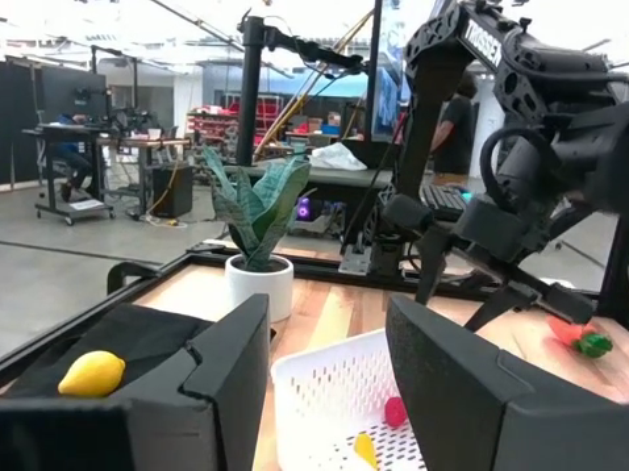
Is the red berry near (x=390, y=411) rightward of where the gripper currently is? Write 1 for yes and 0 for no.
1

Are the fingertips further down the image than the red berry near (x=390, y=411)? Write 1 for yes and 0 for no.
0

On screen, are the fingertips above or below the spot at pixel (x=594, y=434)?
above

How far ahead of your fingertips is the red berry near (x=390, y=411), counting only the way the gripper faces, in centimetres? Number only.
23.1

